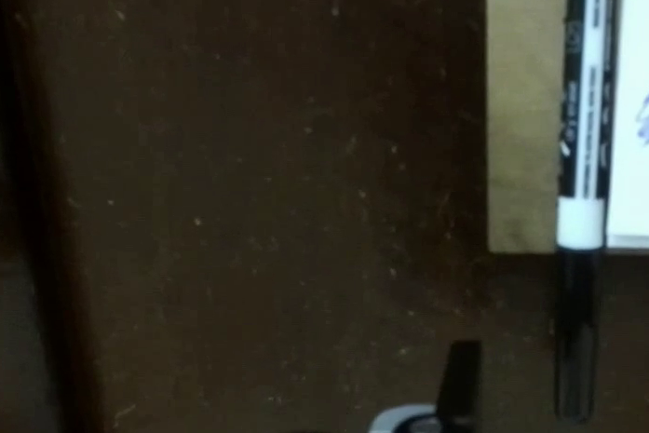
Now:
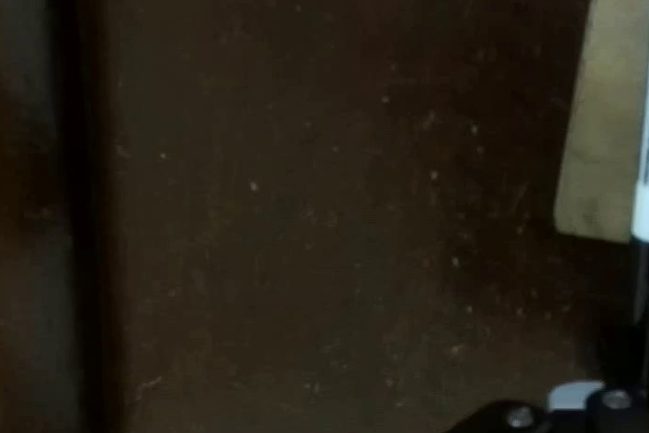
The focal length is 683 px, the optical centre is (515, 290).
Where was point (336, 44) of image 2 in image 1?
[256, 84]
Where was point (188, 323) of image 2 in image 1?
[153, 353]
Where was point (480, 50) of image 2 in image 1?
[390, 76]
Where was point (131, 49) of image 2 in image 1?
[69, 107]
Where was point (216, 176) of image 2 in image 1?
[162, 215]
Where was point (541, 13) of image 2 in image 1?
[441, 37]
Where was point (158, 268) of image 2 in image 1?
[119, 305]
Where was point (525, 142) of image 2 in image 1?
[442, 157]
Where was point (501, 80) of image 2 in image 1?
[412, 102]
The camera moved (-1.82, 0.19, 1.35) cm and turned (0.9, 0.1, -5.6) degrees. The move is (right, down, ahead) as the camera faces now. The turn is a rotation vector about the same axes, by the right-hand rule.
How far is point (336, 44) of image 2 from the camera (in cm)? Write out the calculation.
In image 1: (256, 84)
Lens distortion: small
Without the rotation = (256, 84) rotated by (-0.9, -0.1, 5.6) degrees = (277, 71)
Disparity in x = 277 - 336 = -59 px
Pixels from centre = 277 - 515 = -238 px
Depth = (focal length · move right - pixels from centre · move ahead) / disparity = (683 · (-1.82) - (-238) · 1.35) / (-59) = (-1243.06 - (-321.3)) / (-59) = -921.76 / (-59) = 15.6 cm
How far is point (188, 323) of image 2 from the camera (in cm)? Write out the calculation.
In image 1: (153, 353)
Lens distortion: small
Without the rotation = (153, 353) rotated by (-0.9, -0.1, 5.6) degrees = (146, 328)
Disparity in x = 146 - 188 = -42 px
Pixels from centre = 146 - 515 = -369 px
Depth = (focal length · move right - pixels from centre · move ahead) / disparity = (683 · (-1.82) - (-369) · 1.35) / (-42) = (-1243.06 - (-498.15)) / (-42) = -744.91 / (-42) = 17.7 cm
